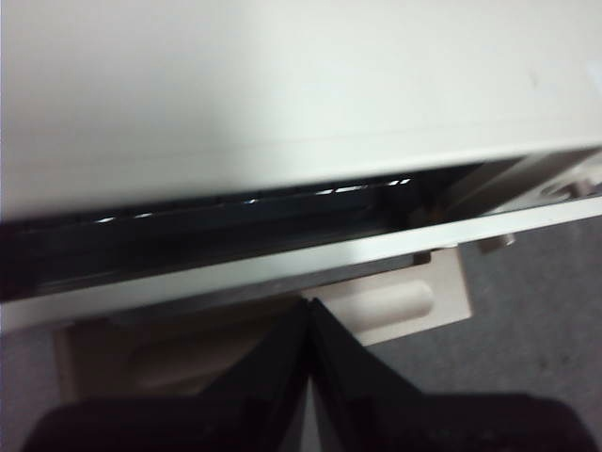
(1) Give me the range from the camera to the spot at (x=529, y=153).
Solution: About 0.146 metres.
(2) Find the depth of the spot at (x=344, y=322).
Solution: About 0.210 metres.
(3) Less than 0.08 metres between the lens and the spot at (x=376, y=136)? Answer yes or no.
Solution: No.
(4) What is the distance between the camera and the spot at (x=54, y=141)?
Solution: About 0.107 metres.
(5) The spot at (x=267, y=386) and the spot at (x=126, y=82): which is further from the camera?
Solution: The spot at (x=126, y=82).
